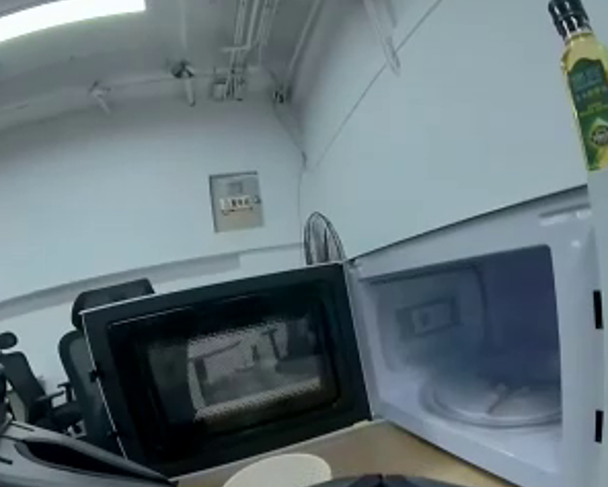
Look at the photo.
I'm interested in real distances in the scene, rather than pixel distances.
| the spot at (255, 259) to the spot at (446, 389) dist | 9 feet. |
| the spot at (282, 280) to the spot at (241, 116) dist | 10 feet. |
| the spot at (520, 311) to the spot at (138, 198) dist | 10 feet. |
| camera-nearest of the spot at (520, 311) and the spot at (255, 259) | The spot at (520, 311). |
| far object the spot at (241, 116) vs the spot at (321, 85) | The spot at (241, 116). |
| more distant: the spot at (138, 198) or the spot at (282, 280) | The spot at (138, 198). |
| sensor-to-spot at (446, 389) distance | 1 foot. |
